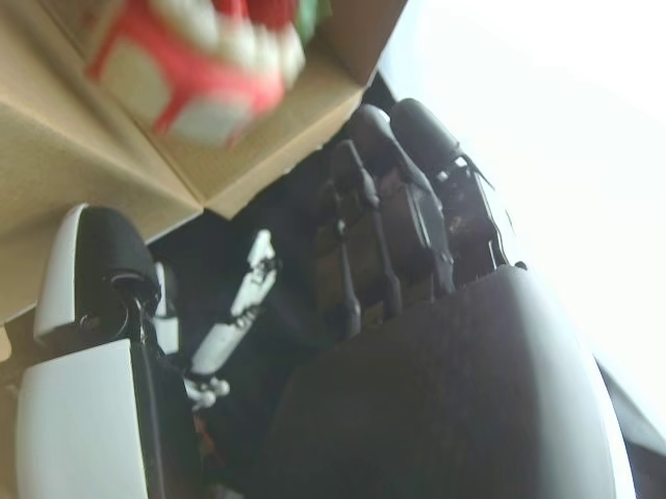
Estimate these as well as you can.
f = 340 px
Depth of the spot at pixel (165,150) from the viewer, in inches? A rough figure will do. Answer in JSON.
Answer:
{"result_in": 8}
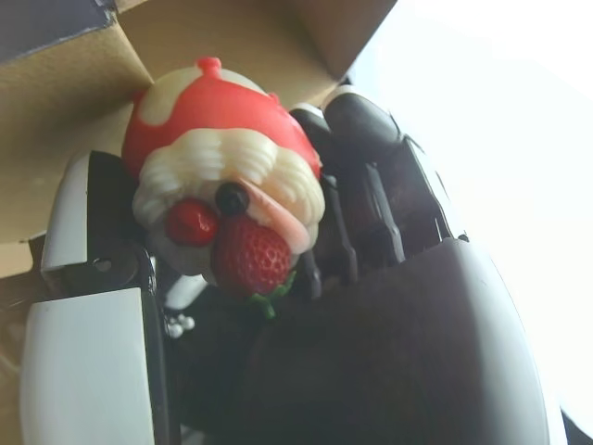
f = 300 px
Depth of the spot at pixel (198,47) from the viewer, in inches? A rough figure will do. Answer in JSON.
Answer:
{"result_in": 9}
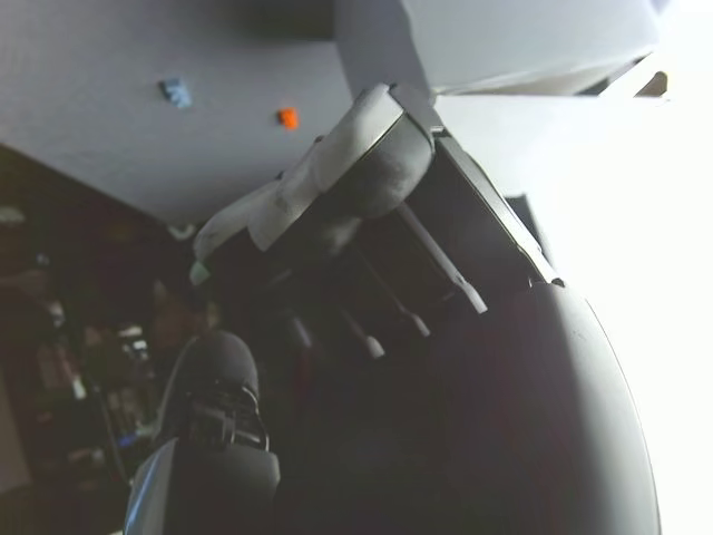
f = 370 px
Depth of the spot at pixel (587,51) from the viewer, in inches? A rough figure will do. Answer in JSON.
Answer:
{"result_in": 7}
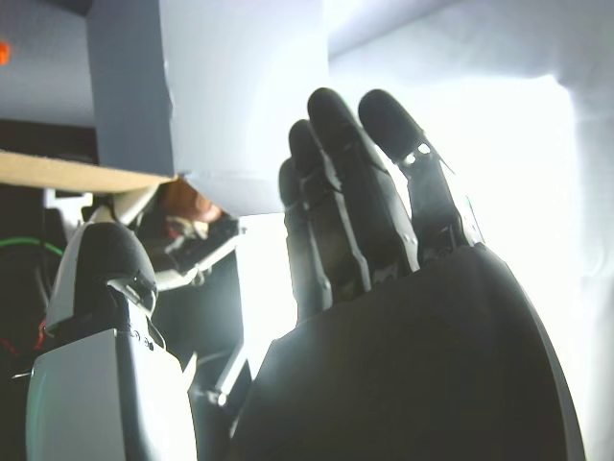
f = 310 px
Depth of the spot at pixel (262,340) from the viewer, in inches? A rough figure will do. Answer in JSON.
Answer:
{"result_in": 24}
